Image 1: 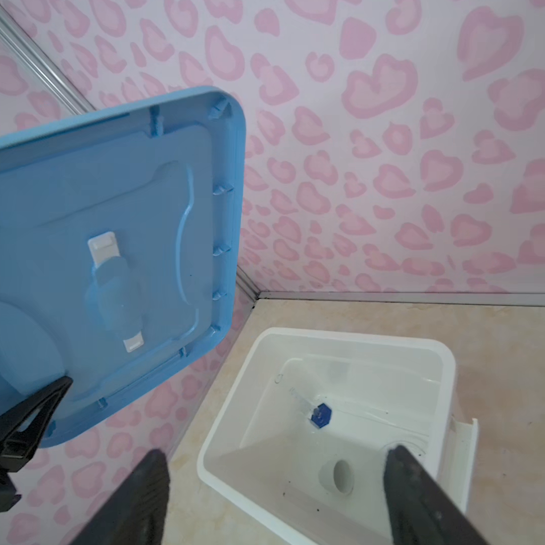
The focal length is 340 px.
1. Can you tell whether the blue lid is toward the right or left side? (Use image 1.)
left
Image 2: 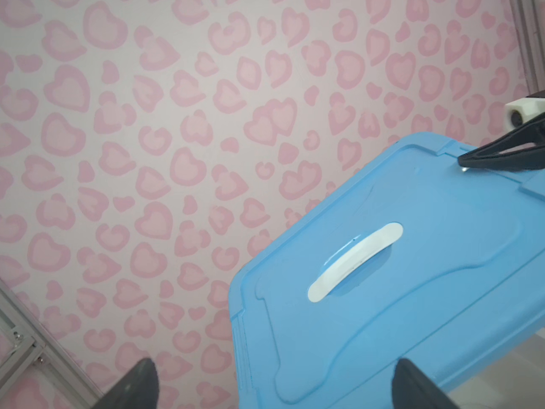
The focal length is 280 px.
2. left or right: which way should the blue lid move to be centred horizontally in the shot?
left
